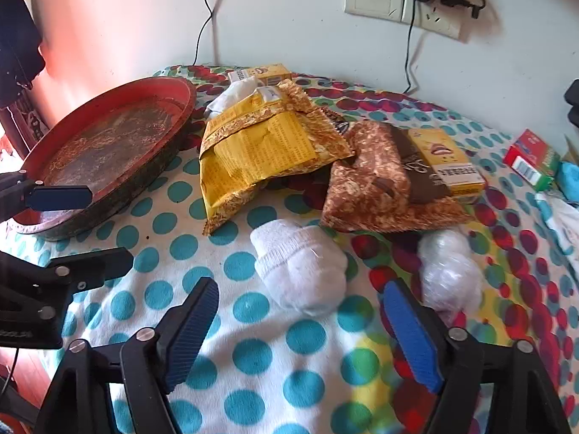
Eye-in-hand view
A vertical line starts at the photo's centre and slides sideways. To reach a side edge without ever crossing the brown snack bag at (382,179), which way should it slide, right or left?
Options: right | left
left
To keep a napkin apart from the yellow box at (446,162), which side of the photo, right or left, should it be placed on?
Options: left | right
left
